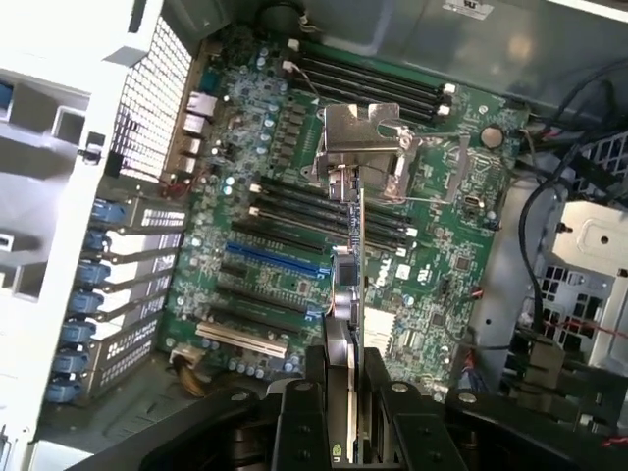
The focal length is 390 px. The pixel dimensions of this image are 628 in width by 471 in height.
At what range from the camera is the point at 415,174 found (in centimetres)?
36.3

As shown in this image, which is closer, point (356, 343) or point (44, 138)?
point (356, 343)

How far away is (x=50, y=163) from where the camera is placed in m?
0.38

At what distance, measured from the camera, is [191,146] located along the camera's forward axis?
34.8 cm

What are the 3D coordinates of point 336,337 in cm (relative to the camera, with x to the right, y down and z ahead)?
(0.8, 3.6, 14.2)

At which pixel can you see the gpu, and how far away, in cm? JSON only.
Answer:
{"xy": [349, 293], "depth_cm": 14.7}

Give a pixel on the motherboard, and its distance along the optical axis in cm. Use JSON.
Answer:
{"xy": [264, 177], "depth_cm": 35.5}

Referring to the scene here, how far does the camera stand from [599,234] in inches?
11.07

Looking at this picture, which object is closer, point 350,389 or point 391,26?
point 350,389

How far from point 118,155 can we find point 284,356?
8.73 inches

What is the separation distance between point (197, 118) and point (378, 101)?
0.542 ft

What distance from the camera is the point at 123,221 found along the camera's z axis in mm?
257

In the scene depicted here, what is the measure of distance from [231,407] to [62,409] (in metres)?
0.23

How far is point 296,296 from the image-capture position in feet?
1.21

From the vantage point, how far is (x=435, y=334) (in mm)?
368

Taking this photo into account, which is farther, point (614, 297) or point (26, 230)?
point (26, 230)

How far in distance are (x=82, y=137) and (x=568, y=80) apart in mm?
352

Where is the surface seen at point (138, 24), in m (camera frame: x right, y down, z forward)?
(-0.105, -0.130, 0.229)

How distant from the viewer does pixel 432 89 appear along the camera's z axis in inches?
14.03
